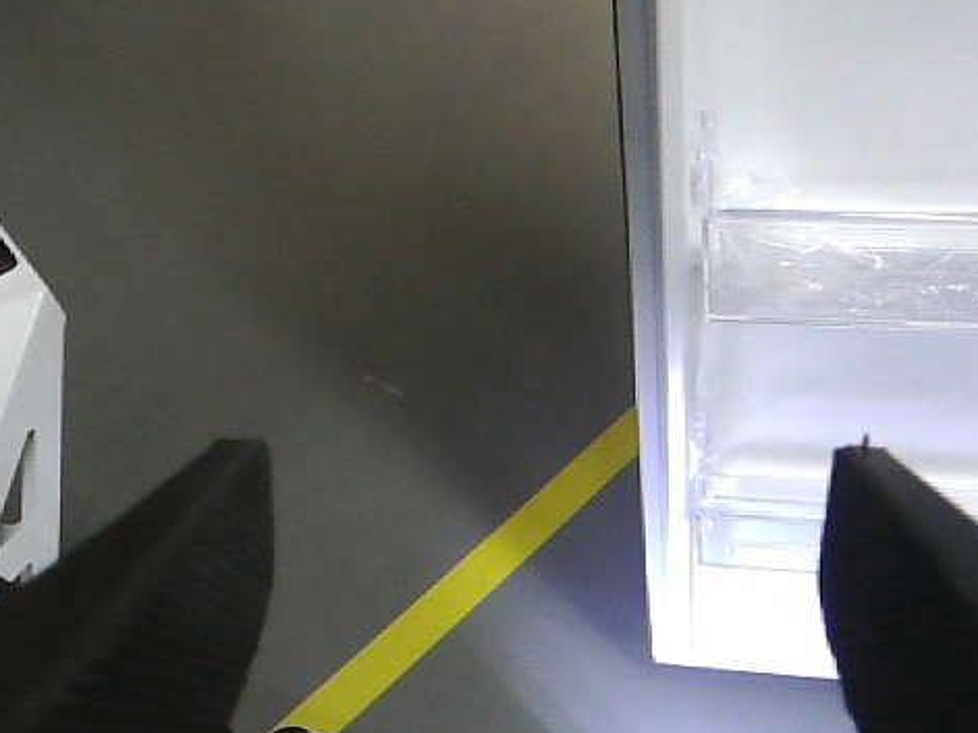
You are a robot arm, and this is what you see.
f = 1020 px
| distance from camera to the fridge @ (918, 21) | 0.492 m |
| the fridge @ (918, 21) lateral position vs fingertips | right by 0.177 m |
